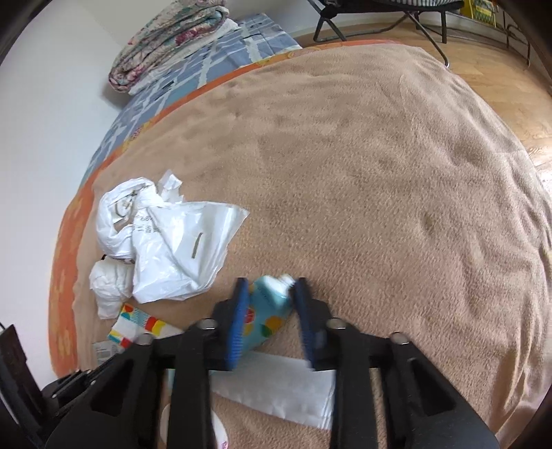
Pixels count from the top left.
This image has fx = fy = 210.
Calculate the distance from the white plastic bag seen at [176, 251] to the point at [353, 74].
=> 0.252 m
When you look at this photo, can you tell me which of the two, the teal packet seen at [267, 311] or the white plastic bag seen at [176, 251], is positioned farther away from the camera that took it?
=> That's the white plastic bag.
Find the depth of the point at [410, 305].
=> 0.096 m, roughly.
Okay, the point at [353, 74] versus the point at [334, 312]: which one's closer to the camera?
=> The point at [334, 312] is closer.
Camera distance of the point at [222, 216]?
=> Around 0.137 m.
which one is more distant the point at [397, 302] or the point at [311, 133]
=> I think the point at [311, 133].
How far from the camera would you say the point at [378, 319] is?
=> That's 0.099 m.
